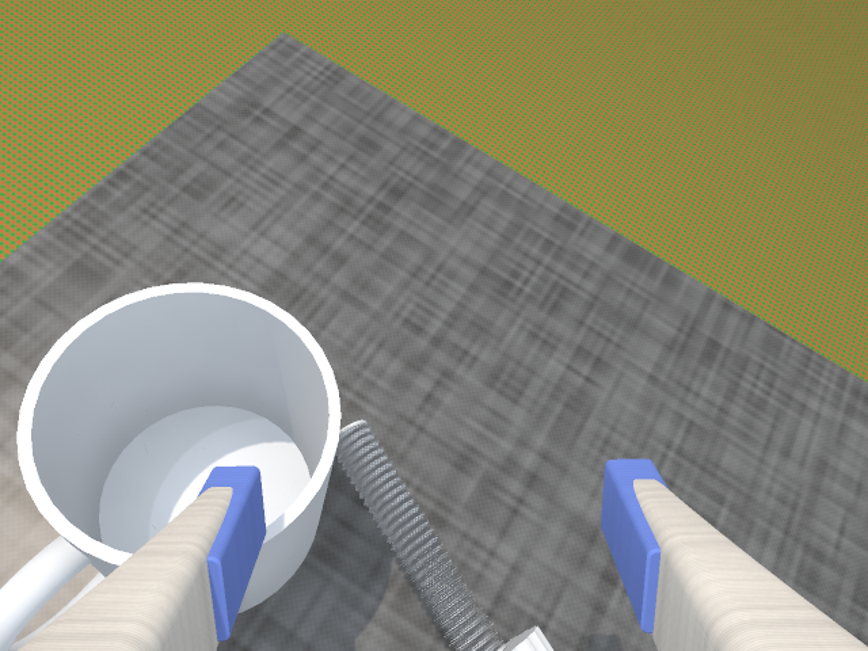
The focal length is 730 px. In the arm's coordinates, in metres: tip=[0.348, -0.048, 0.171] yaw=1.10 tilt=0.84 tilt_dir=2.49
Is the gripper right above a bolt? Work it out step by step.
Bolt: at (421, 544)
Going straight down, the gripper lands at: (374, 581)
Gap right in the image ~ 0.012 m
Gap up in the image ~ 0.007 m
Image right, in the arm's axes = (cos(yaw), sin(yaw)) = (cos(1.10), sin(1.10)) = (0.454, 0.891)
Image up, in the arm's axes = (-sin(yaw), cos(yaw)) = (-0.891, 0.454)
Move = gap right * image right + gap up * image up = 0.012 * (0.454, 0.891) + 0.007 * (-0.891, 0.454) = (-0.001, 0.014) m
Goal = tip + move = (0.348, -0.048) + (-0.001, 0.014) = (0.347, -0.034) m
Length of the move = sqrt((-0.001)**2 + 0.014**2) = 0.014 m
Lined up (within 0.02 m)? 0.014 < 0.02, so yes
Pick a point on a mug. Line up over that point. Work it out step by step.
Mug: at (163, 431)
Going straight down, the gripper lands at: (374, 581)
Gap right in the image ~ -0.076 m
Gap up in the image ~ 0.049 m
Image right, in the arm's axes = (cos(yaw), sin(yaw)) = (cos(1.10), sin(1.10)) = (0.454, 0.891)
Image up, in the arm's axes = (-sin(yaw), cos(yaw)) = (-0.891, 0.454)
Move = gap right * image right + gap up * image up = -0.076 * (0.454, 0.891) + 0.049 * (-0.891, 0.454) = (-0.078, -0.045) m
Goal = tip + move = (0.348, -0.048) + (-0.078, -0.045) = (0.270, -0.093) m
Length of the move = sqrt((-0.078)**2 + (-0.045)**2) = 0.090 m
Lined up already (within 0.02 m)? 0.090 >= 0.02, so no
